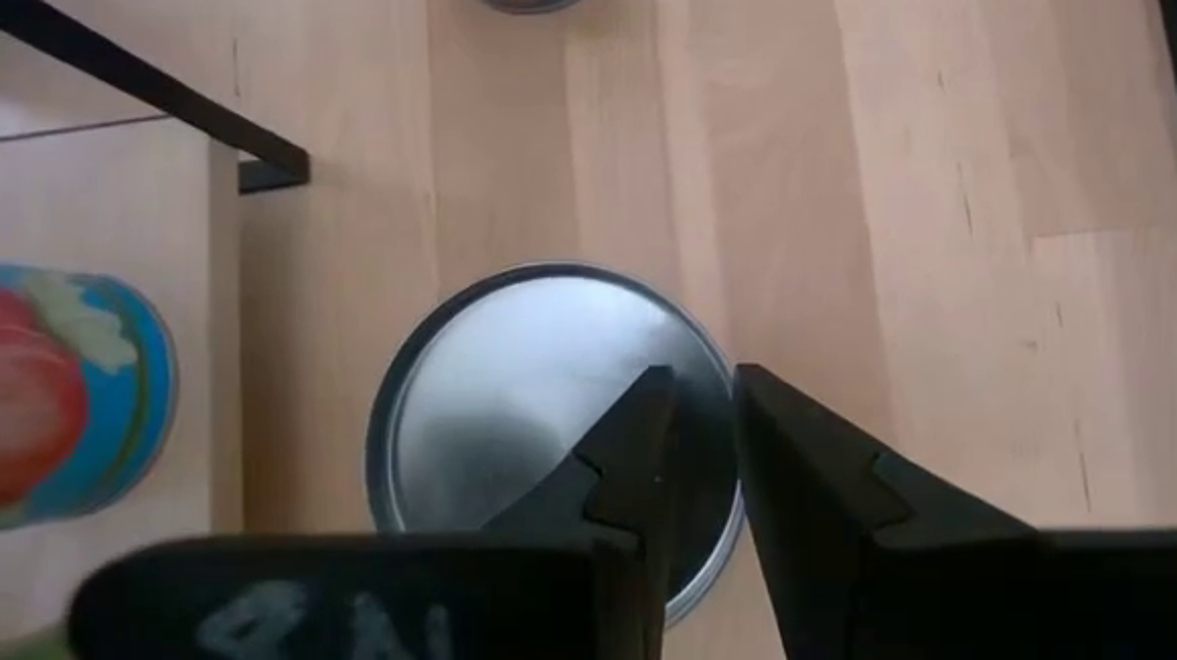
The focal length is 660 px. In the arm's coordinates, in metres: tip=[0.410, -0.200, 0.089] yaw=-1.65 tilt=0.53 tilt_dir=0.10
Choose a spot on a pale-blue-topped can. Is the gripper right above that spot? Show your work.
Pale-blue-topped can: pixel (88, 357)
Spot straight below the gripper: (709, 406)
Error right in the picture ≈ -0.145 m
Error up in the picture ≈ 0.010 m
Picture right, in the arm's axes = (cos(yaw), sin(yaw)) = (cos(-1.65), sin(-1.65)) = (-0.079, -0.997)
Picture up, in the arm's axes = (-sin(yaw), cos(yaw)) = (0.997, -0.079)
Move = error right · picture right + error up · picture up = -0.145 · (-0.079, -0.997) + 0.010 · (0.997, -0.079) = (0.021, 0.144) m
New position = tip + move = (0.410, -0.200) + (0.021, 0.144) = (0.431, -0.056) m
Distance to move = √(0.021² + 0.144²) = 0.146 m
Lined up (within 0.02 m)? 0.146 ≥ 0.02, so no
